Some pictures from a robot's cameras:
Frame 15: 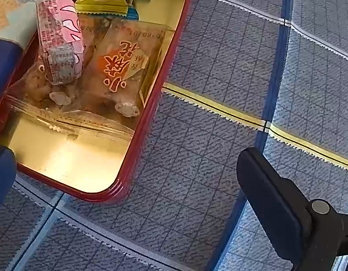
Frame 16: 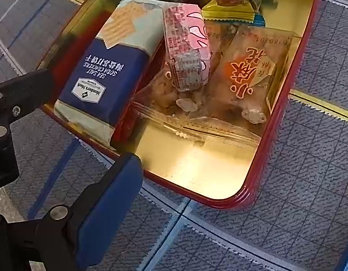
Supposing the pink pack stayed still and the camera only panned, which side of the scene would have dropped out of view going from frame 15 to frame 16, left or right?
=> right
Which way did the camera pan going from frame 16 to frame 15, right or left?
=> right
